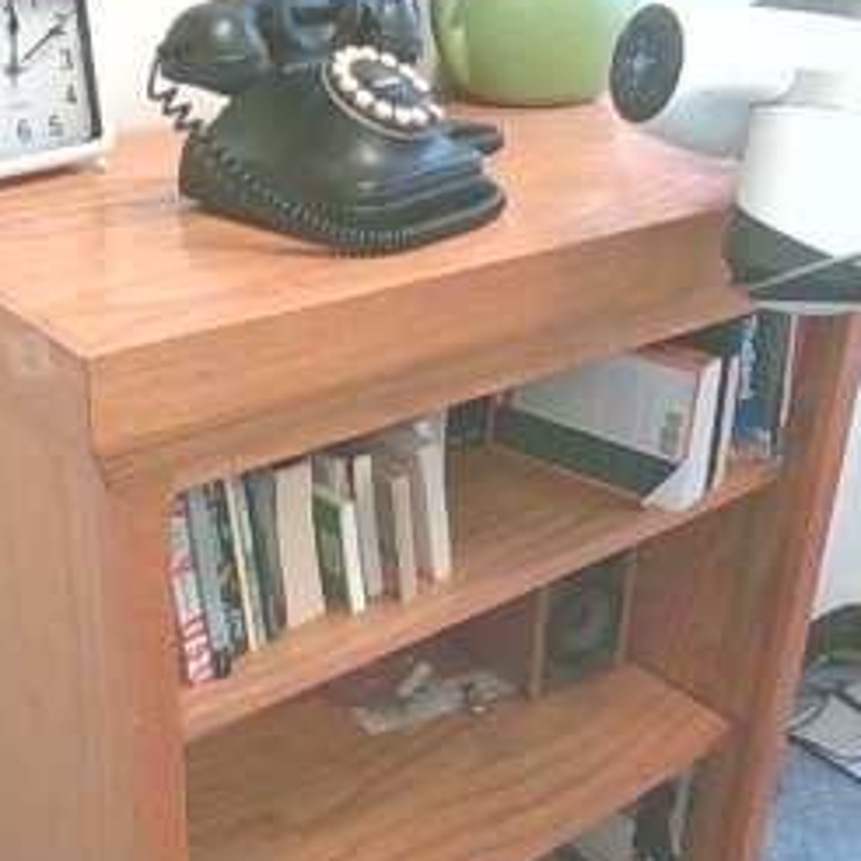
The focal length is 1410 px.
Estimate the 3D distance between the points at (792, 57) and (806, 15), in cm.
2.4
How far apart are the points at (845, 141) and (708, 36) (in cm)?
9.6
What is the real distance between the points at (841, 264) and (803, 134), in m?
0.074
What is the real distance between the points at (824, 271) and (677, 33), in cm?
15.7
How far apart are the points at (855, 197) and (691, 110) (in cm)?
10.7
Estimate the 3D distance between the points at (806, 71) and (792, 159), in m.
0.046
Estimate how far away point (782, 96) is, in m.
0.779
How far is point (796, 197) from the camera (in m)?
0.776
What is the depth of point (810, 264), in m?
0.777
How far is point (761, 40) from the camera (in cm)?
77.4
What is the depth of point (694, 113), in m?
0.806
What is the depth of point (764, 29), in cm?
77.4
